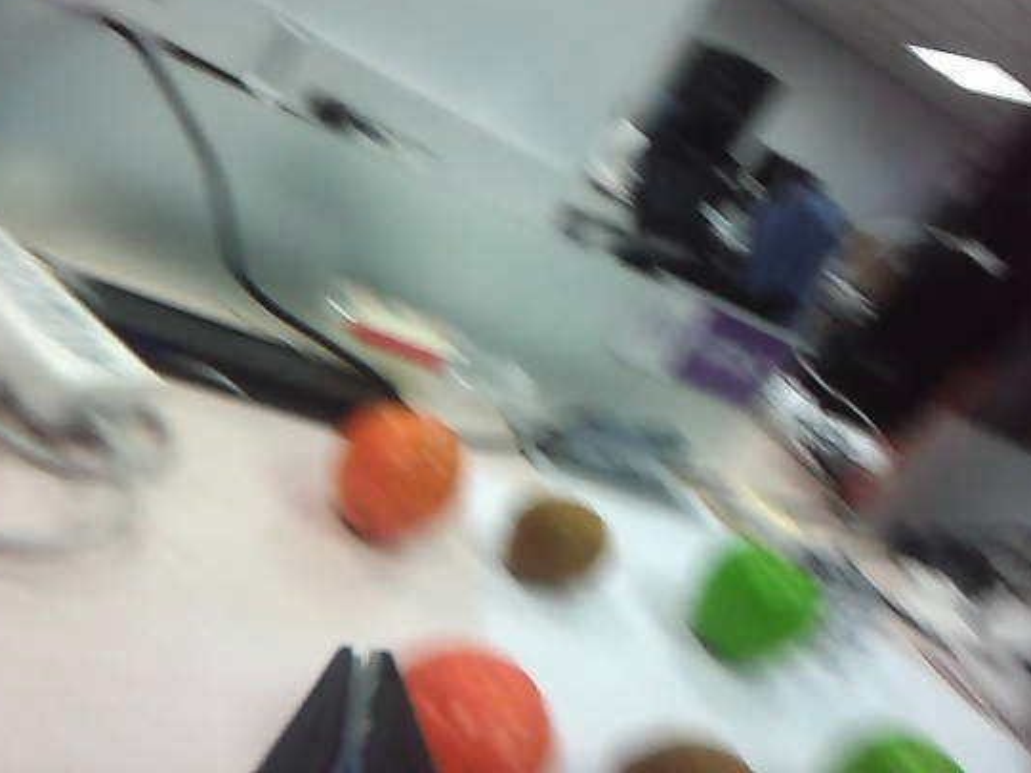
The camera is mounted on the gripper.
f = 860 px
1. If the image were rotated 180 degrees in its own plane, which side of the white power strip would the kiwi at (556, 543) be on, right or left? Return JSON.
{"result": "left"}
2. Sorting by position in the frame with the highest in the image listed first, which of the kiwi or the white power strip comes first? Return JSON.
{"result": "the white power strip"}
3. If I put my fingers on the left side of the kiwi, from the camera's view, are they between the kiwi and the white power strip? Return JSON.
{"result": "yes"}
